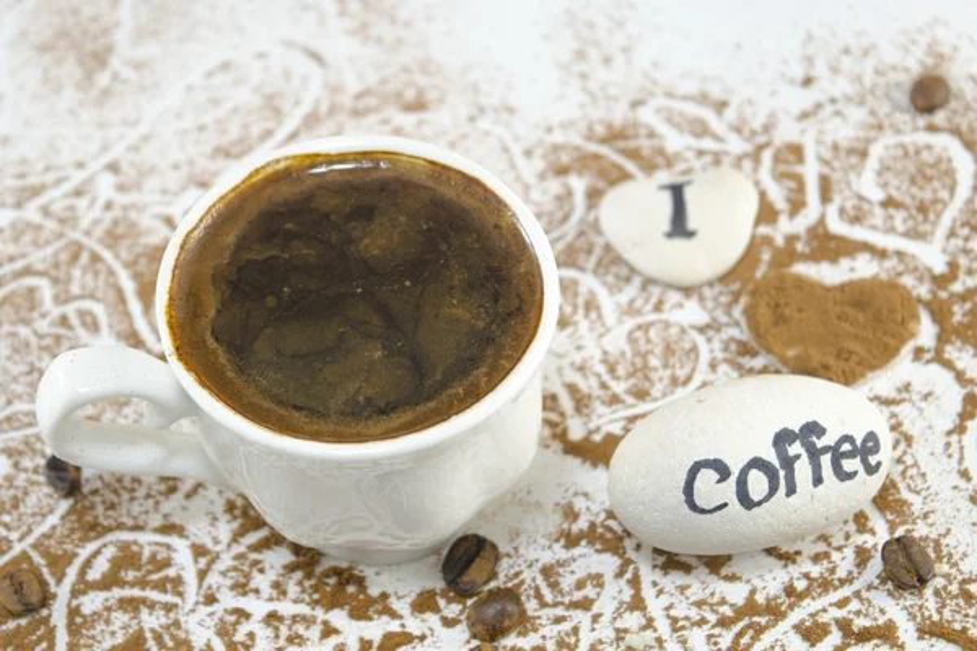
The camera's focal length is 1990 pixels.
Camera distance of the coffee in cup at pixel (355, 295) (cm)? 32.6 cm.
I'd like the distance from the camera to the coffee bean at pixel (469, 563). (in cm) 34.5 cm.
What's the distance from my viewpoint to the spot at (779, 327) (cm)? 37.1 cm.
